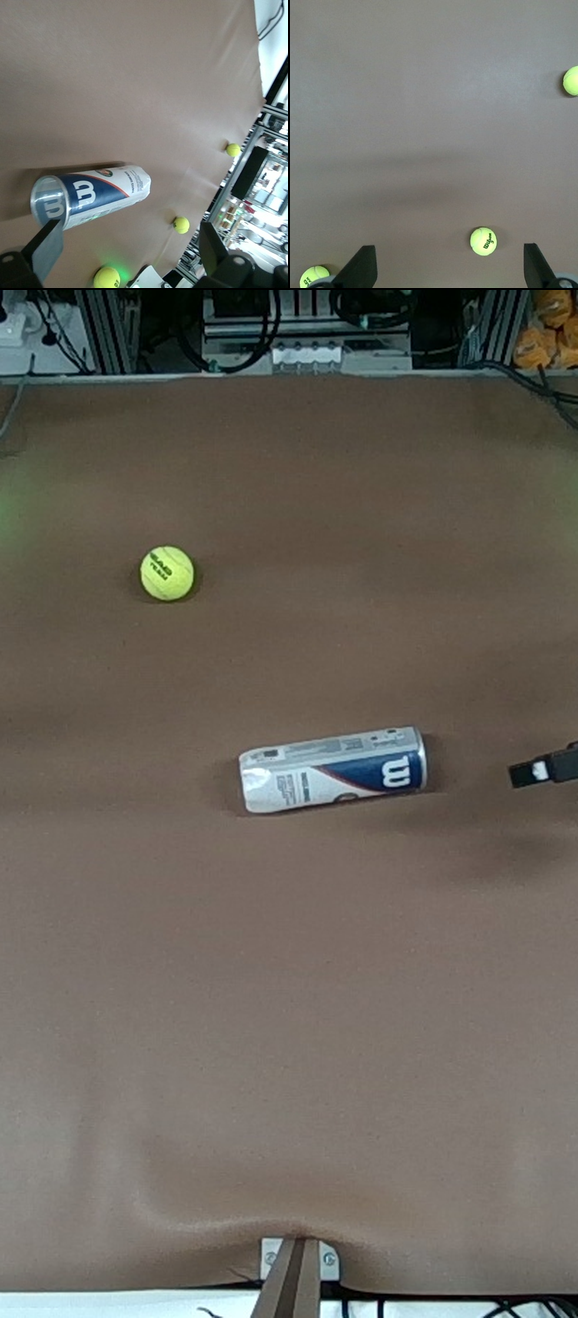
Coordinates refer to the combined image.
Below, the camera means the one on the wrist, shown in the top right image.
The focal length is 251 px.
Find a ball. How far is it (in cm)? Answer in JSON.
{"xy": [482, 241], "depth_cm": 62.0}
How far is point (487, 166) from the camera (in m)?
0.646
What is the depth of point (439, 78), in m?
0.608
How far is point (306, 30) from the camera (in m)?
0.589
